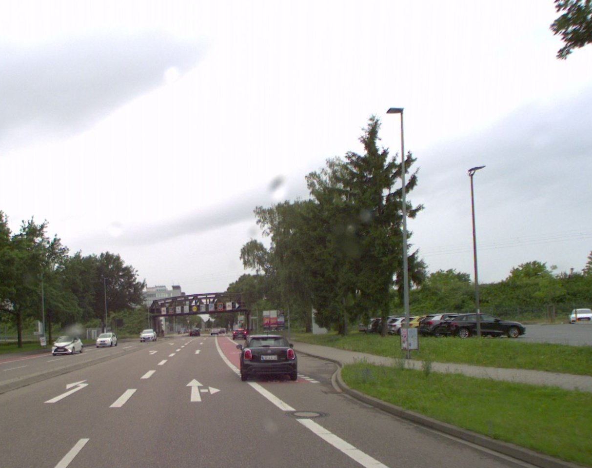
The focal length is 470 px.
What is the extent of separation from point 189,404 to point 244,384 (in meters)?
3.65

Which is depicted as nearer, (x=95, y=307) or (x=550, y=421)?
(x=550, y=421)

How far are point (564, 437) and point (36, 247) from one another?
173 feet

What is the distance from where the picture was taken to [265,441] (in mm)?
6140

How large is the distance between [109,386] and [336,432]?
760cm

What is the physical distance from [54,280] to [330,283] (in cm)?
3291

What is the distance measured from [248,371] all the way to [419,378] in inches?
177

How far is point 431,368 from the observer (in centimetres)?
1594

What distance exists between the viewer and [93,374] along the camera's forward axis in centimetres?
1543

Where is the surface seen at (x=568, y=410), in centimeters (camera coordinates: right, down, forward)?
(399, 268, 794)

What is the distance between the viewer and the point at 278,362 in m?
13.3

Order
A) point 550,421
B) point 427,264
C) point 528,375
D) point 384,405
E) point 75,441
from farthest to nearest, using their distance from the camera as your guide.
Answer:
point 427,264, point 528,375, point 384,405, point 550,421, point 75,441

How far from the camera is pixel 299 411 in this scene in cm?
864

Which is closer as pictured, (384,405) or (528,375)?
(384,405)

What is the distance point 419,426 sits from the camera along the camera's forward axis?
24.7 ft

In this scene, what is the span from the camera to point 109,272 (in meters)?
74.0

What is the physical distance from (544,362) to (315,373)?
21.0ft

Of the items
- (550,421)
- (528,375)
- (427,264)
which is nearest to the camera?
(550,421)

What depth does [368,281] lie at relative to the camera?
28.5m

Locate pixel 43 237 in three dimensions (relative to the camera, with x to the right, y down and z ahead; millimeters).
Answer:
(-32983, -227, 57693)

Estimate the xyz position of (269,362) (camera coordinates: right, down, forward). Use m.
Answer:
(-0.76, 3.55, 13.27)

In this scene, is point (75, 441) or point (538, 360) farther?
point (538, 360)

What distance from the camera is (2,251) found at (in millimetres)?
35764
